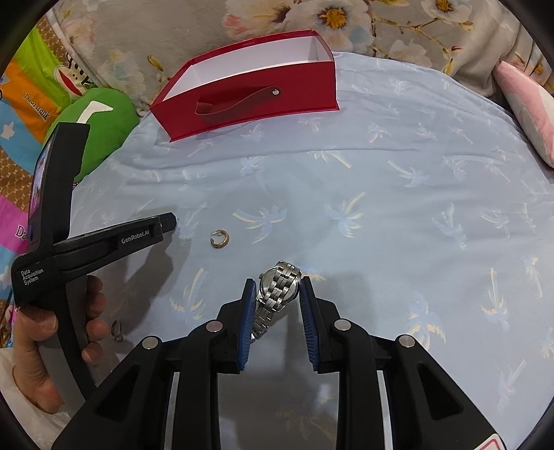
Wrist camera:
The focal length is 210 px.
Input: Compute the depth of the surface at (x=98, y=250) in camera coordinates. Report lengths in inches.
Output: ~3.7 in
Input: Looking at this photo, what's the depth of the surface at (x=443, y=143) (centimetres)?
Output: ~22.1 cm
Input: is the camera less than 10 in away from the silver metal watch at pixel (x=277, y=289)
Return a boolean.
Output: true
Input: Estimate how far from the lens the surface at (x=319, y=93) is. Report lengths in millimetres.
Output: ~283 mm
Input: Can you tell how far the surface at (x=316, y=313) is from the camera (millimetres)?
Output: ~84 mm
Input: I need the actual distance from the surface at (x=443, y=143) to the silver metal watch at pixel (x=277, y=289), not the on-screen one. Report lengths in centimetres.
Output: ~30.3 cm
